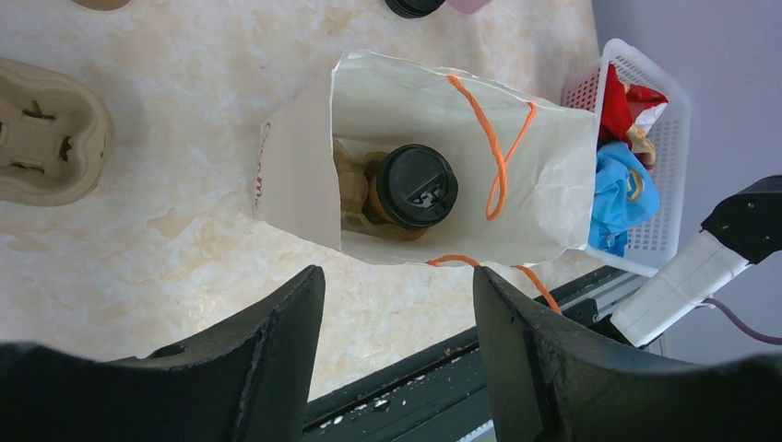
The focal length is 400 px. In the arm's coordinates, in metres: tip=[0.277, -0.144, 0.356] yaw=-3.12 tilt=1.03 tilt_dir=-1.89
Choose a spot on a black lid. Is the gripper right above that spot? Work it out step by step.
Black lid: at (416, 184)
Going straight down, the gripper lands at: (249, 256)
Error right in the image ≈ 0.140 m
Error up in the image ≈ 0.075 m
Image right, in the arm's axes = (cos(yaw), sin(yaw)) = (cos(-3.12), sin(-3.12)) = (-1.000, -0.022)
Image up, in the arm's axes = (-sin(yaw), cos(yaw)) = (0.022, -1.000)
Move = error right · image right + error up · image up = 0.140 · (-1.000, -0.022) + 0.075 · (0.022, -1.000) = (-0.138, -0.078) m
Target = tip + move = (0.277, -0.144) + (-0.138, -0.078) = (0.139, -0.222) m
Length of the move = √((-0.138)² + (-0.078)²) = 0.159 m
Lined up (within 0.02 m)? 0.159 ≥ 0.02, so no
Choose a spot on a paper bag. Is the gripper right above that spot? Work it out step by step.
Paper bag: at (386, 103)
Going straight down, the gripper lands at: (249, 256)
Error right in the image ≈ 0.080 m
Error up in the image ≈ 0.133 m
Image right, in the arm's axes = (cos(yaw), sin(yaw)) = (cos(-3.12), sin(-3.12)) = (-1.000, -0.022)
Image up, in the arm's axes = (-sin(yaw), cos(yaw)) = (0.022, -1.000)
Move = error right · image right + error up · image up = 0.080 · (-1.000, -0.022) + 0.133 · (0.022, -1.000) = (-0.077, -0.135) m
Target = tip + move = (0.277, -0.144) + (-0.077, -0.135) = (0.200, -0.279) m
Length of the move = √((-0.077)² + (-0.135)²) = 0.155 m
Lined up (within 0.02 m)? 0.155 ≥ 0.02, so no
